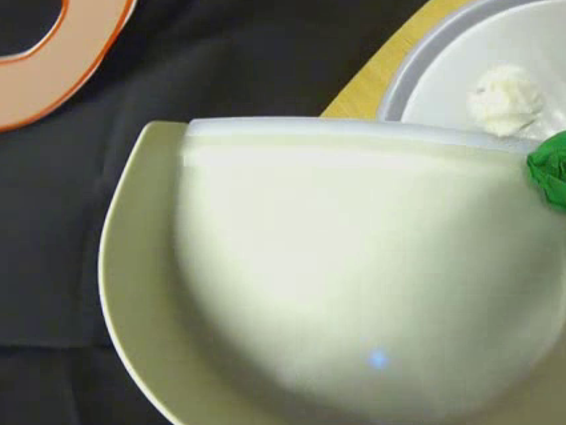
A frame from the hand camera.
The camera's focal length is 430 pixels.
How far does the dustpan at (374, 297) lie from the point of view of this shot in centimeters? A rough figure will do.

13 centimeters.

Give the depth of the point at (272, 277) relative to the camera. (Unit: centimeters) A rough figure will do.

13 centimeters.

Say the depth of the point at (211, 173). (Unit: centimeters) A rough figure will do.

14 centimeters.

What depth would a depth sensor at the camera report for the point at (297, 317) in centimeters? A rough figure will do.

13 centimeters.

